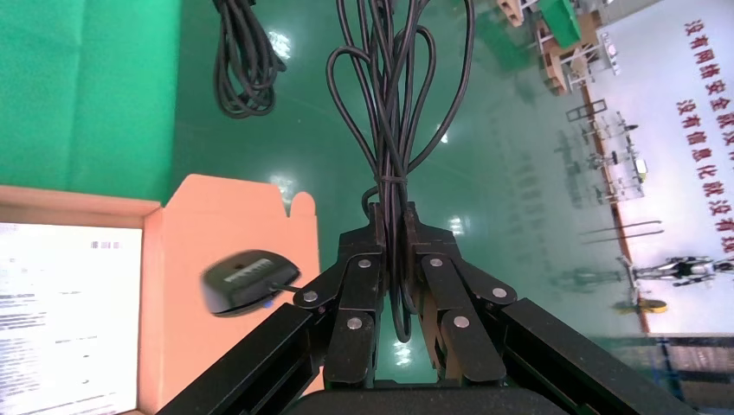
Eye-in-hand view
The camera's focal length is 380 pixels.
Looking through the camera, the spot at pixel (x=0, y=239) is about 38.6 cm away.
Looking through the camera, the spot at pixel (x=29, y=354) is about 38.2 cm away.
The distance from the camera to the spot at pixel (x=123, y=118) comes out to 50.6 cm.
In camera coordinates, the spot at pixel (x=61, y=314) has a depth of 40.8 cm.
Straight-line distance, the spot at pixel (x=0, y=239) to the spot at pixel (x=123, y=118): 20.2 cm.
